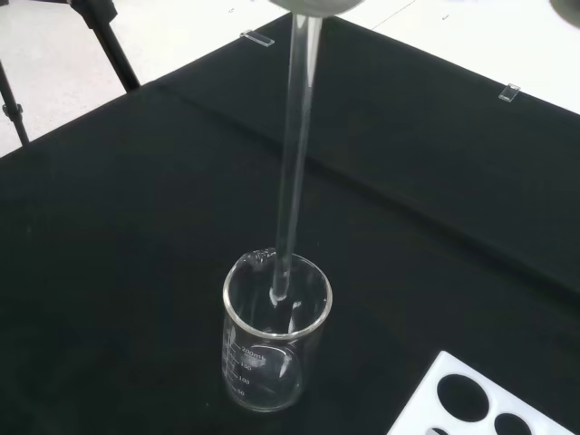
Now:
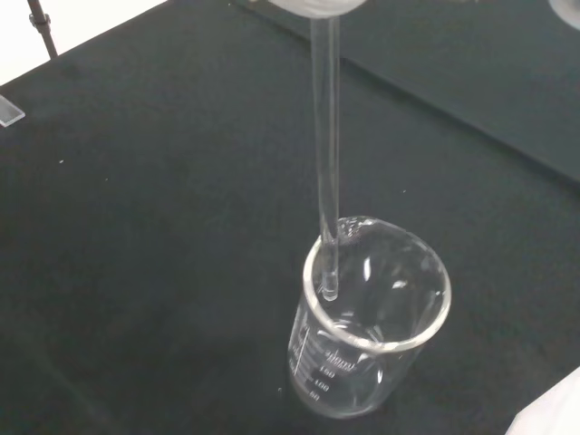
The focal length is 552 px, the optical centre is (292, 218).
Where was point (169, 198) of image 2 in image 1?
[123, 252]
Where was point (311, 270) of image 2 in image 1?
[228, 287]
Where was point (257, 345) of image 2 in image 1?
[197, 361]
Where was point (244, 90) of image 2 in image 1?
[185, 163]
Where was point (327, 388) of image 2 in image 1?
[248, 382]
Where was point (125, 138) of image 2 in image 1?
[85, 207]
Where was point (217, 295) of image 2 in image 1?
[164, 325]
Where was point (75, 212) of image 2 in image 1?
[45, 268]
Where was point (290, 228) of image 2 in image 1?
[224, 270]
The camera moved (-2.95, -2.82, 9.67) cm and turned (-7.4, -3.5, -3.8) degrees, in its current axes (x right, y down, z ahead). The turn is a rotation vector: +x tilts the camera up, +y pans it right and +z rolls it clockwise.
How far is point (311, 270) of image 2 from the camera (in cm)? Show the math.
Same point in image 1: (228, 287)
Lens distortion: small
With the camera's turn undone = (228, 287) rotated by (7.4, 3.5, 3.8) degrees = (260, 212)
Parallax in y = 212 − 270 = -58 px
Pixels from centre = 212 − 218 = -6 px
Depth = (focal length × move down − pixels from centre × move ahead) / parallax = (552 × (-2.82) − (-6) × 9.67) / (-58) = (-1556.64 − (-58.02)) / (-58) = -1498.62 / (-58) = 25.8 cm
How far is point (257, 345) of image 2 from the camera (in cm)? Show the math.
Same point in image 1: (197, 361)
Lens distortion: small
With the camera's turn undone = (197, 361) rotated by (7.4, 3.5, 3.8) degrees = (227, 281)
Parallax in y = 281 − 345 = -64 px
Pixels from centre = 281 − 218 = 63 px
Depth = (focal length × move down − pixels from centre × move ahead) / parallax = (552 × (-2.82) − 63 × 9.67) / (-64) = (-1556.64 − 609.21) / (-64) = -2165.85 / (-64) = 33.8 cm
